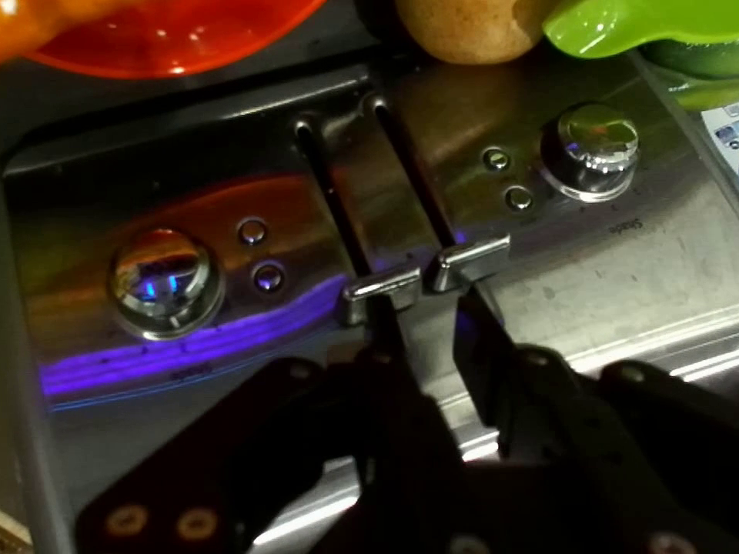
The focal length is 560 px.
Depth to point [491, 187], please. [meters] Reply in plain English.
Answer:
Along the camera's viewing axis, point [491, 187] is 0.219 m out.
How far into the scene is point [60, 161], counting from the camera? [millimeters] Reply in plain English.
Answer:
Point [60, 161] appears at a camera distance of 201 mm.
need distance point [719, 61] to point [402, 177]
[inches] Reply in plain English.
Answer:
The segment joining point [719, 61] and point [402, 177] has a length of 6.5 in.
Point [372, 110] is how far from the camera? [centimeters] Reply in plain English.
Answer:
Measured from the camera, point [372, 110] is 22.8 cm away.
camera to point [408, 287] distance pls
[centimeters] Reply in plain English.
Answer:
The estimated depth of point [408, 287] from the camera is 18.1 cm.
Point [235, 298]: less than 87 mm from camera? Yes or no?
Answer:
no
